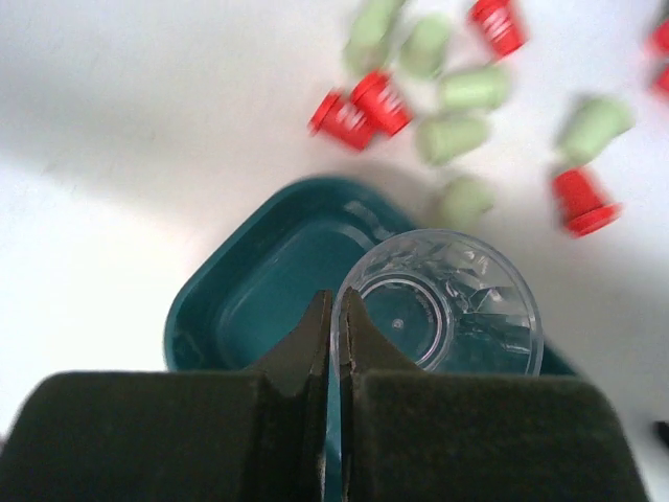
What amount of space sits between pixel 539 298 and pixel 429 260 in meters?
0.182

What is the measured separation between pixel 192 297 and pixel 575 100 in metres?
0.319

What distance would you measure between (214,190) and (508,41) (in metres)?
0.249

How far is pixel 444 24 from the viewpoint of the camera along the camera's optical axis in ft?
0.943

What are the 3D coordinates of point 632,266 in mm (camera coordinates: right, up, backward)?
(218, -9, -299)

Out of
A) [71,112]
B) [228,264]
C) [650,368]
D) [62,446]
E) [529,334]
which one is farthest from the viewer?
[71,112]

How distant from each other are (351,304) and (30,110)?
1.134 feet

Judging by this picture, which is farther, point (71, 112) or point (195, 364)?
point (71, 112)

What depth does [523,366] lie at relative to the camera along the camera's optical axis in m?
0.148

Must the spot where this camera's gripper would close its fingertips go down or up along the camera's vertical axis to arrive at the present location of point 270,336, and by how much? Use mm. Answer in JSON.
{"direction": "down", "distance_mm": 41}

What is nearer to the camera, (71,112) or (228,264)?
(228,264)

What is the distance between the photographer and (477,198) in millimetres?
280

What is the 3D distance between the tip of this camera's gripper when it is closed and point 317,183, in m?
0.112

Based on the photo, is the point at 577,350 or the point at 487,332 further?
the point at 577,350

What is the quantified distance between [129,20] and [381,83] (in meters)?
0.221

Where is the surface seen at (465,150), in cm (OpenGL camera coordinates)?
(9.3, 7.5, -29.6)

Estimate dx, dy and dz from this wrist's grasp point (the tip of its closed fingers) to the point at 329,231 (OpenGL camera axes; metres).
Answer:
(0.000, 0.034, -0.152)

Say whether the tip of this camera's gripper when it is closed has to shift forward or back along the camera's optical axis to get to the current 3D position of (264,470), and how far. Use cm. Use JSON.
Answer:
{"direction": "back", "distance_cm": 11.1}

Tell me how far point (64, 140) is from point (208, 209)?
0.131 metres

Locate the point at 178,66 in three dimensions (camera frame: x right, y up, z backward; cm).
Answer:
(-12.9, 15.1, -32.9)

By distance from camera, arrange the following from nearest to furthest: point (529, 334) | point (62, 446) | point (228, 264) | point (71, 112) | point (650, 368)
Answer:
point (62, 446)
point (529, 334)
point (228, 264)
point (650, 368)
point (71, 112)

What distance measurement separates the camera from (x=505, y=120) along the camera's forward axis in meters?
0.318

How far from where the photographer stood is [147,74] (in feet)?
1.078

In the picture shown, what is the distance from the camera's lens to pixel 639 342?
11.42 inches

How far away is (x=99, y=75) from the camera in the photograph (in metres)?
0.329

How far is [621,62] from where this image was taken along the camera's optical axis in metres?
0.326

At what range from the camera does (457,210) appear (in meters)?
0.282
